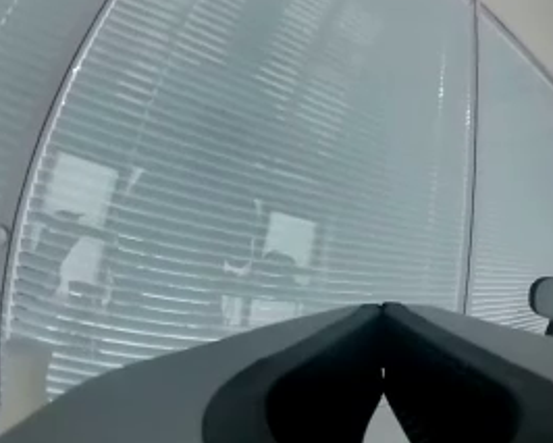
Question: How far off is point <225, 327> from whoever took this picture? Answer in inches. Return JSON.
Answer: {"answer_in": 25.2}

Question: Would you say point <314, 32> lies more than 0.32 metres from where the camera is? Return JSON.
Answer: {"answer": true}

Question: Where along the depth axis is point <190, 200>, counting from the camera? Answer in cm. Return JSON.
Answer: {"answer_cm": 61.4}

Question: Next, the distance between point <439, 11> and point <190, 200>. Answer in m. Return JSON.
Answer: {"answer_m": 1.037}

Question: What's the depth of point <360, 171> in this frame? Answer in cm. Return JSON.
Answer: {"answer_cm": 74.3}

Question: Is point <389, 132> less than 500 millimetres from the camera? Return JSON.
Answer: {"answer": false}

